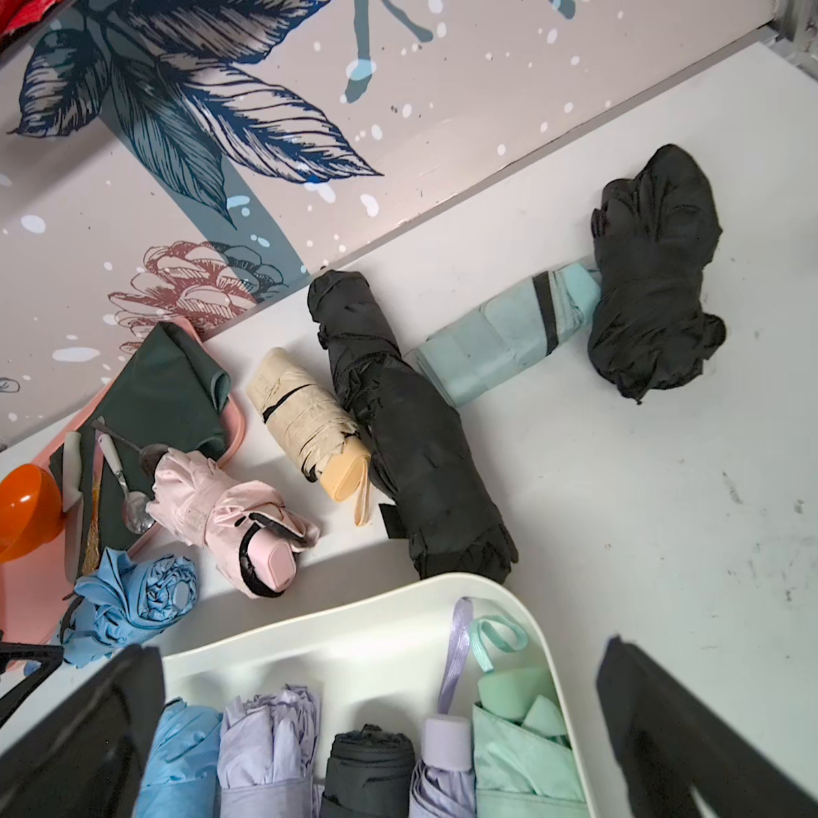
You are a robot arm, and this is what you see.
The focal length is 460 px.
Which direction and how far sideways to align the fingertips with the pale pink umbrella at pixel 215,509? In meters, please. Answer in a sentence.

The lateral move that lines the hand up with the pale pink umbrella at pixel 215,509 is 0.144 m to the left.

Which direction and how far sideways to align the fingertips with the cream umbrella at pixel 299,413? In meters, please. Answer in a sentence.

The lateral move that lines the hand up with the cream umbrella at pixel 299,413 is 0.074 m to the left.

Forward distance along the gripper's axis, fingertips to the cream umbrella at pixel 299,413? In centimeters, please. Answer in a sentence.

The forward offset of the cream umbrella at pixel 299,413 from the gripper's fingertips along the gripper's axis is 31.7 cm.

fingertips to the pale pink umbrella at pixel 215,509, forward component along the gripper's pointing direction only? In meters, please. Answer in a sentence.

Looking down the gripper's axis, the fingertips are behind the pale pink umbrella at pixel 215,509 by 0.260 m.

